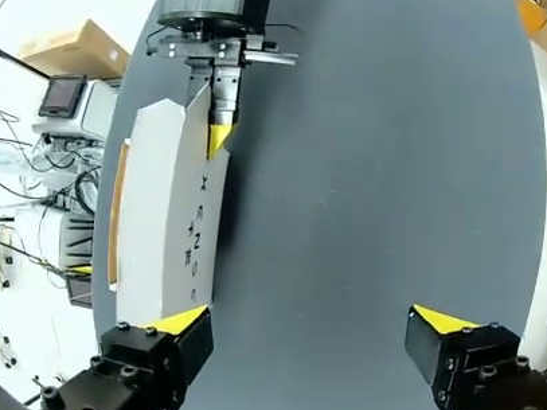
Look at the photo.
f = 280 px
Input: Compute the norm of the vector from the surface at (495, 67) to the surface at (250, 161). Measure in millimetres.
Output: 417
Input: distance camera the surface at (250, 161)
Measure in millimetres.
Output: 352
Input: I'm wondering how far the surface at (495, 299) is from the surface at (167, 291). Measure in millimetres.
Output: 415
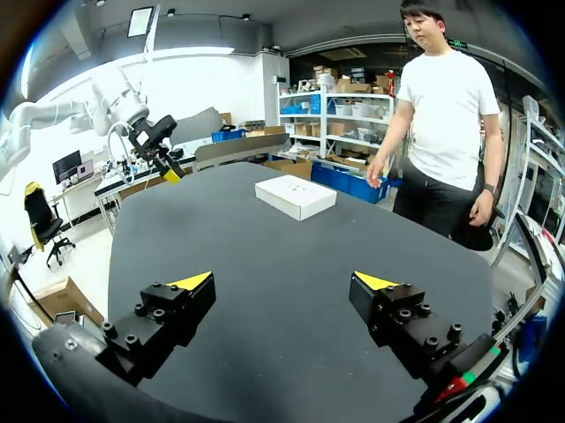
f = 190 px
Input: Compute the norm of the vector from the surface at (181, 120) to the surface at (184, 141). Measure in millimetres.
Output: 411
Input: distance camera the surface at (360, 76)
Measure in millimetres.
Output: 1937
Input: I'm wondering how far the surface at (360, 76) is from the surface at (282, 142). Measure in millimetres.
Output: 1548
